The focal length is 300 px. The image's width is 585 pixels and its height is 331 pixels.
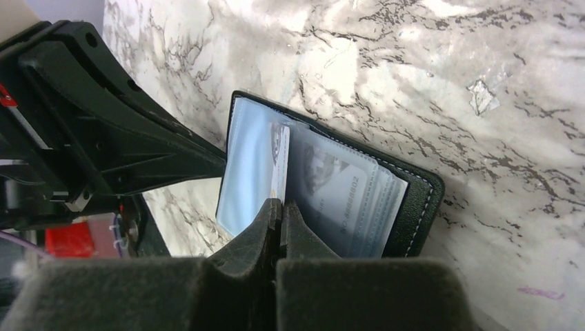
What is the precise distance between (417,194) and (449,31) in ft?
0.202

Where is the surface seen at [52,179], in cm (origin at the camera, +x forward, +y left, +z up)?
(17.9, 14.7, -0.8)

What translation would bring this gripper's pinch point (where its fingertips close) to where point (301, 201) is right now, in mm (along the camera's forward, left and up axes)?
(10, -9, 1)

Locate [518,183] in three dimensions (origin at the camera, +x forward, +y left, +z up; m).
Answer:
(0.096, -0.073, -0.005)

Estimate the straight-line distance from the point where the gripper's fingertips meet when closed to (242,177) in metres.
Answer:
0.060

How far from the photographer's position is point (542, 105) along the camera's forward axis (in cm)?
9.1

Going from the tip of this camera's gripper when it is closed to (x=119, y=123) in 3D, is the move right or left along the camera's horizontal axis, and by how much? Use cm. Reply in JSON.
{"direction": "left", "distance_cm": 9.5}

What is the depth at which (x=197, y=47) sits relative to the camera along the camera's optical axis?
25.8cm

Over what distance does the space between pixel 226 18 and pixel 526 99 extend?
198 mm

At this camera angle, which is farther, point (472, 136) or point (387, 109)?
point (387, 109)

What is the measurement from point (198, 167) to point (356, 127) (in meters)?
0.120

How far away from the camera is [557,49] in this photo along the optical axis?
88 millimetres

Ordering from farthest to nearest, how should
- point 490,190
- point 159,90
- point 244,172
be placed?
point 159,90 > point 244,172 > point 490,190

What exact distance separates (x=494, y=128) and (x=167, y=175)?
194mm

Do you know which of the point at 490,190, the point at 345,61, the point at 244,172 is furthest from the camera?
the point at 244,172

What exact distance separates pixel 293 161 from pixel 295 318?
5.21 inches

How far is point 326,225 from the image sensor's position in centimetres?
14.8

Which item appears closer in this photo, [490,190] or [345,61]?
[490,190]

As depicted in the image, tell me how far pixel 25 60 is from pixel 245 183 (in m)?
0.127

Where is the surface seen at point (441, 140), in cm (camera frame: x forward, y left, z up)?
(11.3, -5.6, 1.0)

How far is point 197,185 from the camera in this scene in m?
0.272

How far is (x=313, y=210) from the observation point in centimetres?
15.3

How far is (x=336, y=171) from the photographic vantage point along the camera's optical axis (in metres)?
0.141

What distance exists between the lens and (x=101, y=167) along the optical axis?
189mm

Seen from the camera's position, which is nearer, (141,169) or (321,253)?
(321,253)

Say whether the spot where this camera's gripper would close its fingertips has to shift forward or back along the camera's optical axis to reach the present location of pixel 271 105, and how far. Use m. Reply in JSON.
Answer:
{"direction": "forward", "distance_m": 0.035}

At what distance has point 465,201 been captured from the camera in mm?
108
